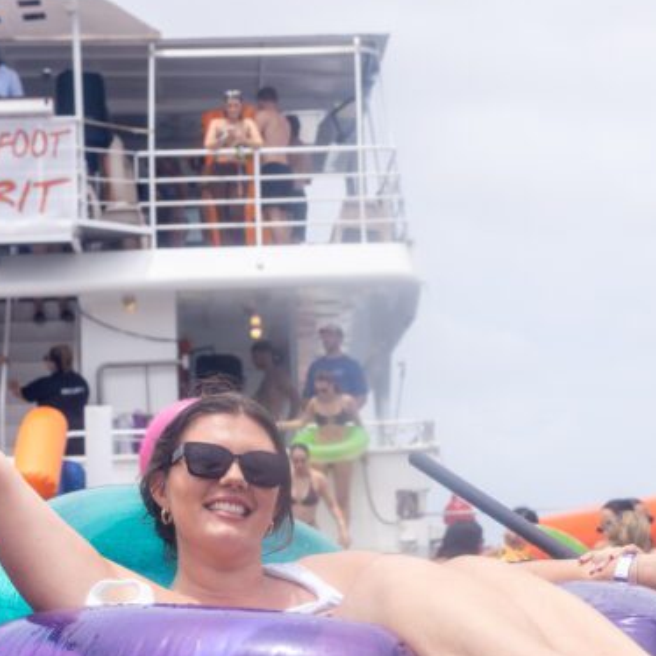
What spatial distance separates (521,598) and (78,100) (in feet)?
40.0

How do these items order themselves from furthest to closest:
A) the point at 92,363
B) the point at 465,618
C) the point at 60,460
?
the point at 92,363, the point at 60,460, the point at 465,618

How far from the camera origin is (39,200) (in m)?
15.0

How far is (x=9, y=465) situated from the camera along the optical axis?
13.7 feet

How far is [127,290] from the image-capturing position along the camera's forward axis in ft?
50.6

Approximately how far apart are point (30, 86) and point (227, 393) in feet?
43.8

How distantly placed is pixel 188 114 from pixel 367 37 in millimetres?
2559

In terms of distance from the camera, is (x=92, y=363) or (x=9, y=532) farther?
(x=92, y=363)

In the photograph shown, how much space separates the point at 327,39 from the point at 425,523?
15.5 feet

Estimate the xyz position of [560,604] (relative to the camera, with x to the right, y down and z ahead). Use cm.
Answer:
(52, 62, 389)

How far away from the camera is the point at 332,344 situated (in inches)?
599

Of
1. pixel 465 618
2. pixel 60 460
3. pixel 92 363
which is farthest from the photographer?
pixel 92 363

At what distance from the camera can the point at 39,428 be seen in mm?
13227

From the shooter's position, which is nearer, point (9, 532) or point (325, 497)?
point (9, 532)

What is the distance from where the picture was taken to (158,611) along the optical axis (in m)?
3.93

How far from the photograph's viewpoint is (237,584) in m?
4.42

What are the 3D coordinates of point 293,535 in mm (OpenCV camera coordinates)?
(-104, 632, 5319)

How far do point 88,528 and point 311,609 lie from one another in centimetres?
126

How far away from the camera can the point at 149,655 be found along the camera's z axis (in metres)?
3.82

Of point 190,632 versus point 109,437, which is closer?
point 190,632

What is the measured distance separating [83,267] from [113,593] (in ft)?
37.4

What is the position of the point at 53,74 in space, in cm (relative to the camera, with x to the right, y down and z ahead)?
(-265, -245, 1708)

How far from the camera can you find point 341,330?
52.6 feet
